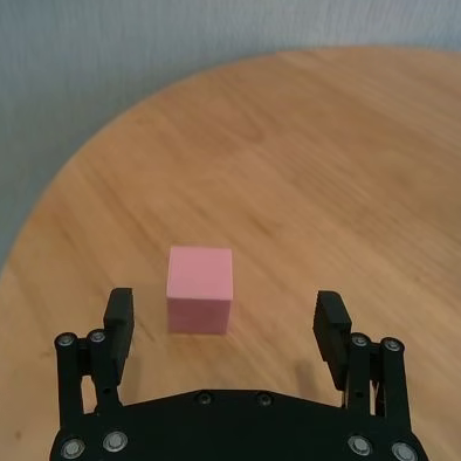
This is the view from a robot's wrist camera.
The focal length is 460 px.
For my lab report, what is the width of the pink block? Approx. 1.2 inches.
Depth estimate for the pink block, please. Approx. 8.5 inches.
